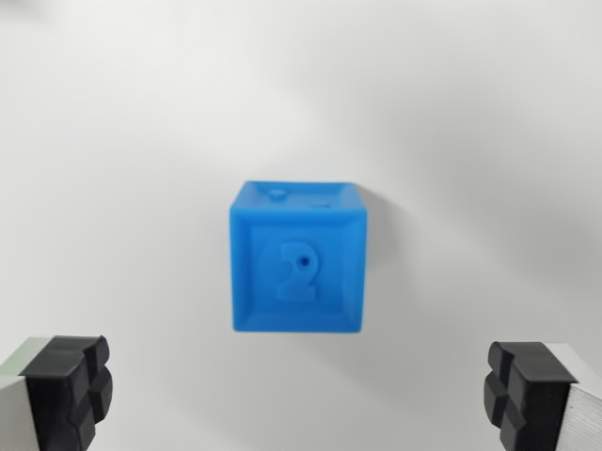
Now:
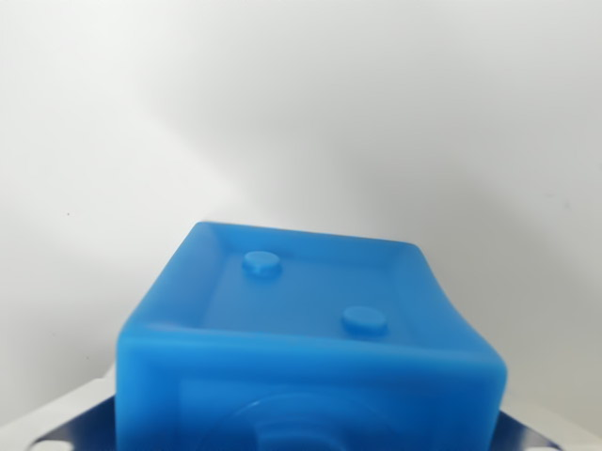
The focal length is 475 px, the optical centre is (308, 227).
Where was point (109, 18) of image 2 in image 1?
[200, 86]
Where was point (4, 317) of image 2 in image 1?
[153, 234]
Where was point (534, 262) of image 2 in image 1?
[411, 183]
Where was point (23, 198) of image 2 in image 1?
[162, 173]
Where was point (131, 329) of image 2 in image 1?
[231, 206]
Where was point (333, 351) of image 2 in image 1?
[306, 209]
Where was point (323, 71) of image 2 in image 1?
[298, 100]
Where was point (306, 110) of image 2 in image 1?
[292, 119]
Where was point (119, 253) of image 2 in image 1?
[208, 196]
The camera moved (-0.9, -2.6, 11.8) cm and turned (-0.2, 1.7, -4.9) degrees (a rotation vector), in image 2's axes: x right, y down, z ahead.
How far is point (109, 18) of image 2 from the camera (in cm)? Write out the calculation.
In image 1: (200, 86)
Lens distortion: small
Corrected for the turn = (200, 86) rotated by (0.2, -1.7, 4.9) degrees = (198, 74)
Disparity in x = 198 − 109 = 89 px
Pixels from centre = 198 − 308 = -110 px
Depth = (focal length × move right − pixels from centre × move ahead) / disparity = (475 × (-0.9) − (-110) × 11.8) / 89 = (-427.5 − (-1298)) / 89 = 870.5 / 89 = 9.8 cm
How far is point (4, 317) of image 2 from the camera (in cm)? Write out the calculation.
In image 1: (153, 234)
Lens distortion: small
Corrected for the turn = (153, 234) rotated by (0.2, -1.7, 4.9) degrees = (137, 218)
Disparity in x = 137 − 4 = 133 px
Pixels from centre = 137 − 308 = -171 px
Depth = (focal length × move right − pixels from centre × move ahead) / disparity = (475 × (-0.9) − (-171) × 11.8) / 133 = (-427.5 − (-2017.8)) / 133 = 1590.3 / 133 = 12.0 cm
